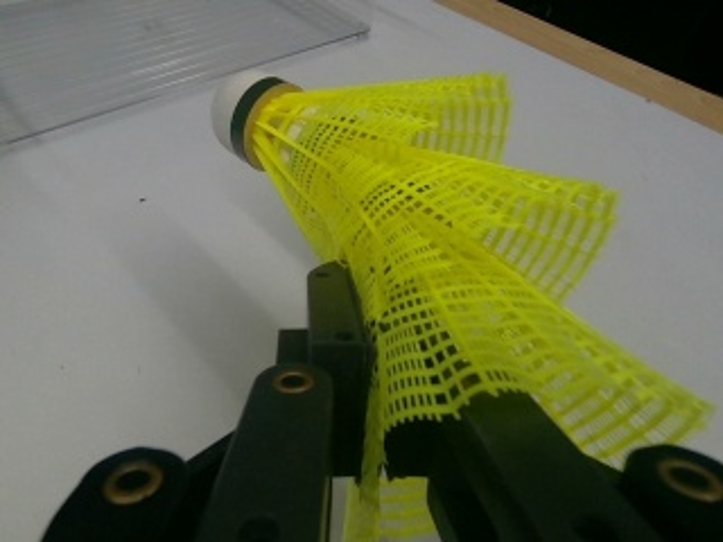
### Check whether the distance from the camera to the point at <292, 118> is below 5 cm. (Y/N)
N

### How far back from the lens is the point at <423, 310>, in centimetres?
8.1 cm

### Estimate the camera's range to the point at <249, 123>. (Unit: centimetres)
13.2 cm

### I'd like to know how much farther the point at <690, 373> is than the point at <514, 378> from where the camera is. (Unit: centimetres)
11.6 cm

### Which is the closer of the two, the point at <349, 265> or the point at <690, 141>?
The point at <349, 265>

### What's the distance between the point at <514, 378> and the point at <292, 118>, in centimetres?
8.4 cm

